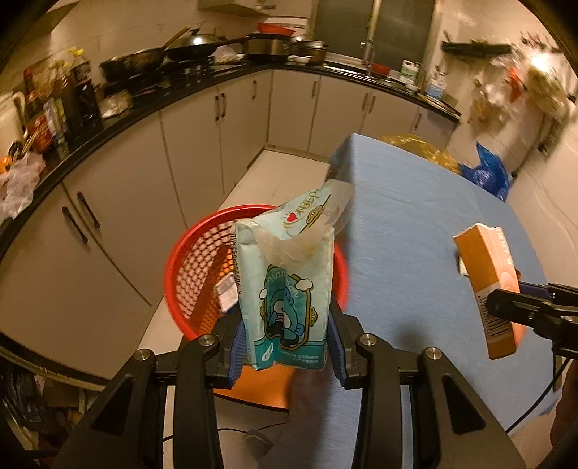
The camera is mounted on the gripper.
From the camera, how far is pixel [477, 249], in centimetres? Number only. 11.8
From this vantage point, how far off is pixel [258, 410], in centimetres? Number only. 67.3
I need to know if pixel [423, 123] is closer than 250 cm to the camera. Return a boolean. True
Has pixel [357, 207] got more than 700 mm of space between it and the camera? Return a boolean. False
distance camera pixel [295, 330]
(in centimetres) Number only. 9.9
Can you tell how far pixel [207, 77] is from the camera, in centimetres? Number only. 73.1
